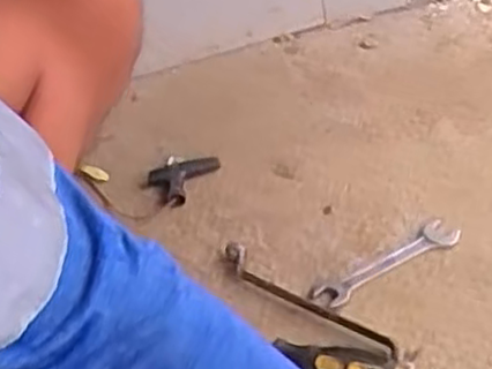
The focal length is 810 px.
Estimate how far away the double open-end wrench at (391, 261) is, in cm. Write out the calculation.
Edge pixels: (317, 305), (455, 229)
Real span parallel to the image plane: about 14.4 cm
Span in pixels = sqrt((455 - 317)^2 + (305 - 229)^2) = 158 px
Depth = focal length * real span / span in pixels = 810 * 14.4 / 158 = 73.8 cm
